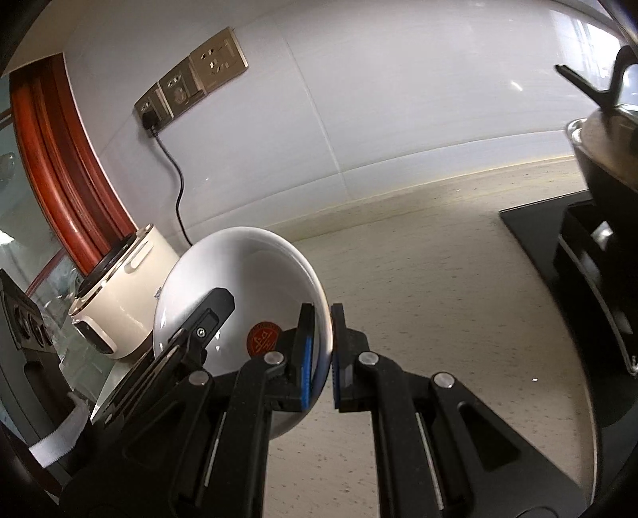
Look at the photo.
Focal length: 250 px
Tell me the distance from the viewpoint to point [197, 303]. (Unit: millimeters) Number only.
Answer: 139
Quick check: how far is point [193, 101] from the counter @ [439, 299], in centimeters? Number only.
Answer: 45.8
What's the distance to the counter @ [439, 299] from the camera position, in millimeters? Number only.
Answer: 242
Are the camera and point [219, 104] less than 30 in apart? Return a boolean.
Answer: True
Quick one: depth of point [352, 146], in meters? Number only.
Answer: 0.336
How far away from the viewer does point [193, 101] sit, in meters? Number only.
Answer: 0.306
